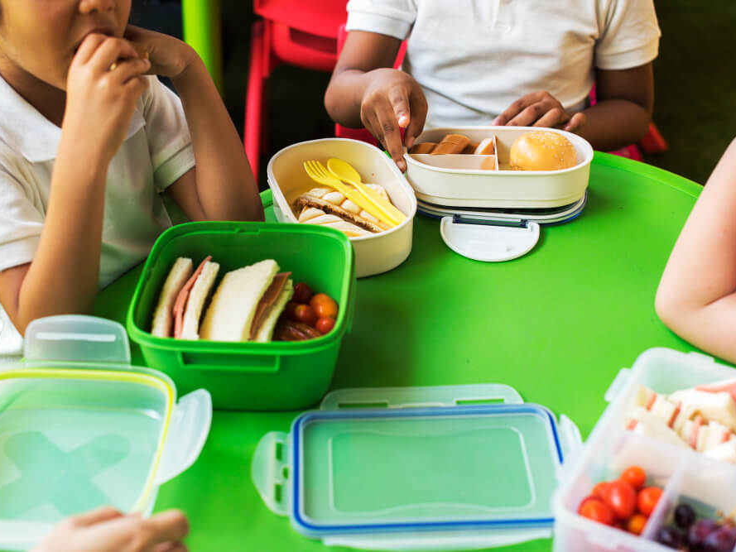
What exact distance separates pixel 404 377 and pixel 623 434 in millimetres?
212

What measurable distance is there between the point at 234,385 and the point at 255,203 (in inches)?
13.9

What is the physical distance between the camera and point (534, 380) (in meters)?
0.65

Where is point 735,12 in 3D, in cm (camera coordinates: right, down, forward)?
(165, -119, 320)

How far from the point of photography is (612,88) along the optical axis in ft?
4.00

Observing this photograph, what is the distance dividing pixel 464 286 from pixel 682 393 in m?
0.26

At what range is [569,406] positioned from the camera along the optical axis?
0.63 m

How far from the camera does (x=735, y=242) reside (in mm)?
681

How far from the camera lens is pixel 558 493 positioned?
0.47 m

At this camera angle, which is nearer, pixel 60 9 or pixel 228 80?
pixel 60 9

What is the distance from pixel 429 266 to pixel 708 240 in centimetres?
28

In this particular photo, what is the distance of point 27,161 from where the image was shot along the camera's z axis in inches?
29.3

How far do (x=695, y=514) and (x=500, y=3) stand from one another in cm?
86

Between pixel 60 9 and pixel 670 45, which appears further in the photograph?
pixel 670 45

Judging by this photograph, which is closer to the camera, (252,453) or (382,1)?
(252,453)

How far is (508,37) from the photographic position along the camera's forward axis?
1.13 metres

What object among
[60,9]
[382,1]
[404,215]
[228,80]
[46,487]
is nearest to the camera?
[46,487]

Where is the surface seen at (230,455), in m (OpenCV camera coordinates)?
(-0.11, 0.15, 0.57)

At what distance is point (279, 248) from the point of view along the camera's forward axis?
0.72m

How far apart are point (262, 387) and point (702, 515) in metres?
0.34

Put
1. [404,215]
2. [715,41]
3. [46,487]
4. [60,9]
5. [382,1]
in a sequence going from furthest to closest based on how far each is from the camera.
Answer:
[715,41]
[382,1]
[404,215]
[60,9]
[46,487]

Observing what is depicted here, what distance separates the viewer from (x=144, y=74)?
768 mm

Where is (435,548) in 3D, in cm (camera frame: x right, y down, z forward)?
(5, 20, 51)
